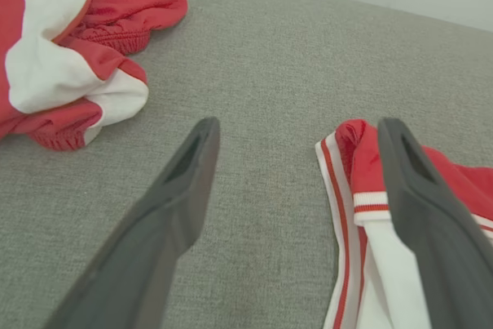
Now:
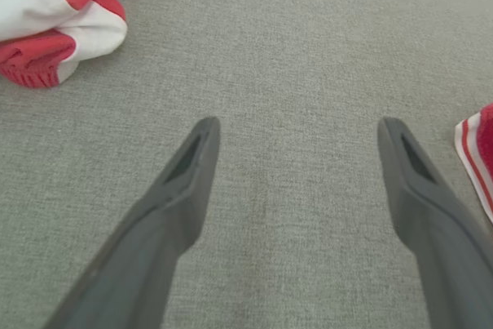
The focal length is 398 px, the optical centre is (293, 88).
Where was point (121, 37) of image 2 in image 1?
[143, 101]
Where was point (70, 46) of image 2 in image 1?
[97, 113]
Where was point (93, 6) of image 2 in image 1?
[117, 74]
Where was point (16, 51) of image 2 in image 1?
[47, 120]
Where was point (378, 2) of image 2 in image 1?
[384, 49]
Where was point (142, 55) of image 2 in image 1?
[161, 114]
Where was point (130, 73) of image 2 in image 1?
[151, 133]
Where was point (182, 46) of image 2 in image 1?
[198, 104]
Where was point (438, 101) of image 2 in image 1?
[446, 150]
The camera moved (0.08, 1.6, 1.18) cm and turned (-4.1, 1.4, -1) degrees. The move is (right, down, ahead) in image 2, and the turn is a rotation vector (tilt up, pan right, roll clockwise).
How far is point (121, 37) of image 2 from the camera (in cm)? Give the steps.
In image 1: (143, 101)
Lens distortion: small
Without the rotation = (143, 101) rotated by (4.1, -1.4, 1) degrees = (132, 70)
Parallax in y = 70 - 37 = 33 px
Pixels from centre = 70 - 88 = -18 px
Depth = (focal length * move down - pixels from centre * move ahead) / parallax = (398 * 1.6 - (-18) * 1.18) / 33 = (636.8 - (-21.24)) / 33 = 658.04 / 33 = 19.9 cm
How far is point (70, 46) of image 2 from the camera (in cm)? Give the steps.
In image 1: (97, 113)
Lens distortion: small
Without the rotation = (97, 113) rotated by (4.1, -1.4, 1) degrees = (85, 81)
Parallax in y = 81 - 46 = 35 px
Pixels from centre = 81 - 88 = -7 px
Depth = (focal length * move down - pixels from centre * move ahead) / parallax = (398 * 1.6 - (-7) * 1.18) / 35 = (636.8 - (-8.26)) / 35 = 645.06 / 35 = 18.4 cm
